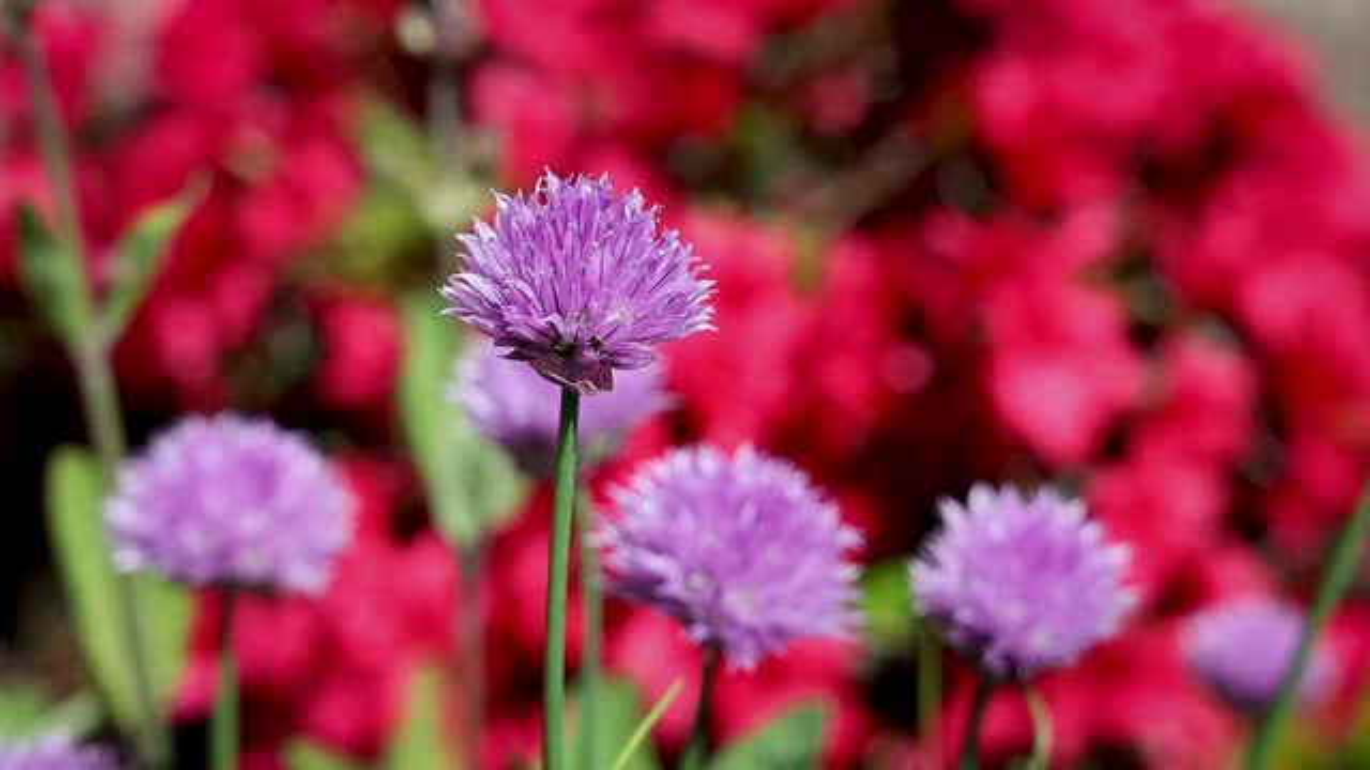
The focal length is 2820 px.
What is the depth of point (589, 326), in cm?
32.9
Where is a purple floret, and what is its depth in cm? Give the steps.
Pixel: (576, 281)
Edge pixels: (459, 262), (711, 309)
Size in the image = √((711 - 459)² + (309 - 262)²) = 256 px
Real size ≈ 3.0 cm
Distance from the camera = focal length × real size / size in the image = 2820 × 3.0 / 256 = 33.0 cm
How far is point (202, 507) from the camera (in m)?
0.456
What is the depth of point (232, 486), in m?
0.464
